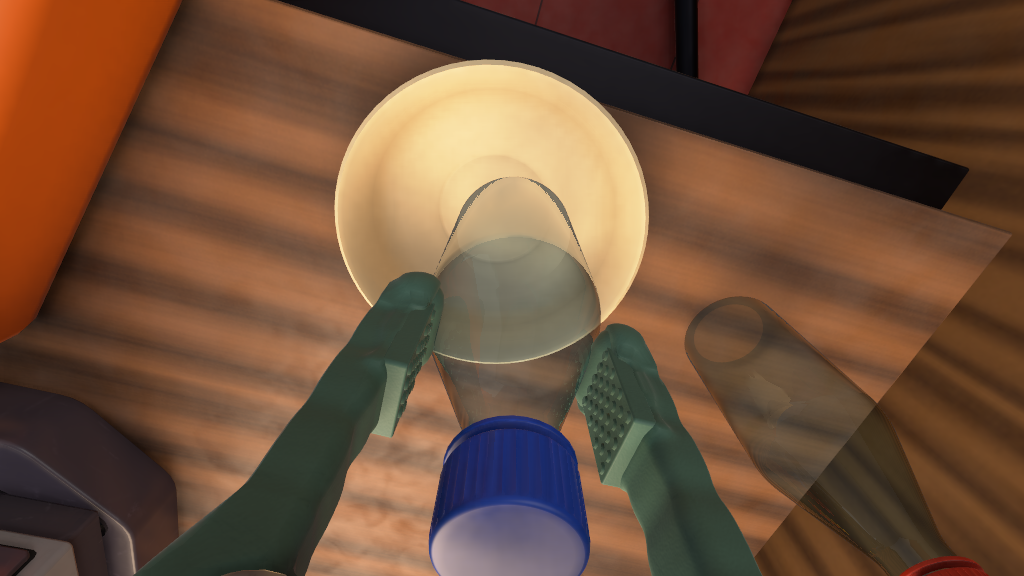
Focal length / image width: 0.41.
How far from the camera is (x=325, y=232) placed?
267 millimetres

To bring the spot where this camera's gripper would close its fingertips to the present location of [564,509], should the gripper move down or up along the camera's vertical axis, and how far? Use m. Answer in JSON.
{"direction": "down", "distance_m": 0.019}

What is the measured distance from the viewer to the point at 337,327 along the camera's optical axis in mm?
294

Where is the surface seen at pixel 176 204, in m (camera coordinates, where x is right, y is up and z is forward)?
(-0.197, 0.049, 0.260)

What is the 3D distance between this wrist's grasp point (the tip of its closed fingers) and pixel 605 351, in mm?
28

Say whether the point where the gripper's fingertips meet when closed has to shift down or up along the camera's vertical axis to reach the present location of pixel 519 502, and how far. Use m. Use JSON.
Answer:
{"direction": "down", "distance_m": 0.017}

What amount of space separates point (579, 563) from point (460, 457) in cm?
2.7

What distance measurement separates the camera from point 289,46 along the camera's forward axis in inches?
8.86

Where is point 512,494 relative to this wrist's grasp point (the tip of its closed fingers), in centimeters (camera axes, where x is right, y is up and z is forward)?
(0.0, -1.6, -6.4)

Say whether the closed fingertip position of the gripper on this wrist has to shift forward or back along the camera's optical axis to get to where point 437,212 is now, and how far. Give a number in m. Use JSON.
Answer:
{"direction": "forward", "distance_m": 0.118}

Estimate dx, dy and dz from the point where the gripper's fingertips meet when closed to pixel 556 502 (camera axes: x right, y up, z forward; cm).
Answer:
(0.7, -1.8, -6.3)

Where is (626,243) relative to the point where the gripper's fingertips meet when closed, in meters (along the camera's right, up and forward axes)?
(0.058, 0.039, 0.089)

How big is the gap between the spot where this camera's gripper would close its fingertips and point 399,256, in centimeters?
13.7

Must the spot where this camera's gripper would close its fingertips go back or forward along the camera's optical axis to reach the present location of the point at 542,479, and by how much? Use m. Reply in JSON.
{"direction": "back", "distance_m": 0.060}

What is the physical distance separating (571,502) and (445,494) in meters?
0.022

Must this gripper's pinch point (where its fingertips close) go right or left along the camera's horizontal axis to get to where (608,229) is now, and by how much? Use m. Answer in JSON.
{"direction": "right", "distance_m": 0.052}

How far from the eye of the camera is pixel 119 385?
31.7 centimetres

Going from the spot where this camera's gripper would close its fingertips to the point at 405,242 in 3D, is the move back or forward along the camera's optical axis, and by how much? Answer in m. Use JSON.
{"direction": "forward", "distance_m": 0.117}

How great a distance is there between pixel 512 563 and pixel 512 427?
23 mm

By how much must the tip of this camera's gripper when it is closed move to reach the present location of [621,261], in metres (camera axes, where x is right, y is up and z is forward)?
(0.056, 0.030, 0.093)
